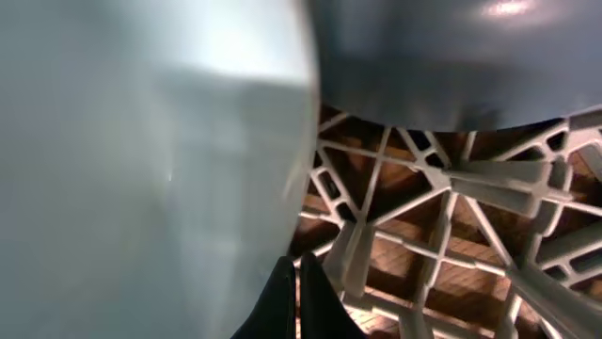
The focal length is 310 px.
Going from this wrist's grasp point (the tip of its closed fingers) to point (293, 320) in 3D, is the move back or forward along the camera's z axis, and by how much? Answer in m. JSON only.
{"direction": "back", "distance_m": 0.031}

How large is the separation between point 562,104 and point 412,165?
6.3cm

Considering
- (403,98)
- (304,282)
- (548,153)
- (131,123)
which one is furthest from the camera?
(131,123)

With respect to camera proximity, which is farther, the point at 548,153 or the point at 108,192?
the point at 108,192

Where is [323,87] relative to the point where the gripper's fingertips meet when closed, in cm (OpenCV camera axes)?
(1.0, -6.6, 2.3)

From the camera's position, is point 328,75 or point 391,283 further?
point 391,283

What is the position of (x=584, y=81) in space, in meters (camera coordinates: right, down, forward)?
(0.079, -0.024, 0.083)

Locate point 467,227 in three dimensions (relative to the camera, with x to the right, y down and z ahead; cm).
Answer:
(8.7, 3.0, 15.6)

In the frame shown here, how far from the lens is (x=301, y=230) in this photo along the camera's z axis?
0.562 ft

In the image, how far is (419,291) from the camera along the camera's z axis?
156mm

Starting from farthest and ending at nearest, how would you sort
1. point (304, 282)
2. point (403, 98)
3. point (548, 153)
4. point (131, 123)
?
point (131, 123) > point (548, 153) > point (403, 98) > point (304, 282)

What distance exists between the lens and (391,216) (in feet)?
0.508

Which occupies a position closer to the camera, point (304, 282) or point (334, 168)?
point (304, 282)

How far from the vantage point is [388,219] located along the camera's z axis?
16.0cm

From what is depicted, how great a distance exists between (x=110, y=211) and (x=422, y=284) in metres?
0.168

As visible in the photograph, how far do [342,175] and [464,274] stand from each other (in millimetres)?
80

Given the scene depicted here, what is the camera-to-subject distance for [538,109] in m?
0.093

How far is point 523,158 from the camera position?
0.138m

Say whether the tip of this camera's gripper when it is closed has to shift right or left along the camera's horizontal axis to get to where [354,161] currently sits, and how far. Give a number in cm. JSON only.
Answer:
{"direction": "right", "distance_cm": 3.0}

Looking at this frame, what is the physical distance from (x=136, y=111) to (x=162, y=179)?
37 millimetres

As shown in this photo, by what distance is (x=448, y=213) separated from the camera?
14.4cm

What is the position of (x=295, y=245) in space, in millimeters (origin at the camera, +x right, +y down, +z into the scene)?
(-1, 44, 174)

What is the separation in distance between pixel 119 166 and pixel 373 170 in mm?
133

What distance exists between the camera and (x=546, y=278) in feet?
0.396

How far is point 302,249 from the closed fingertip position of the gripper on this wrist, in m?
0.079

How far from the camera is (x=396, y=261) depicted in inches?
6.47

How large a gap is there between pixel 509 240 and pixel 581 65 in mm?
93
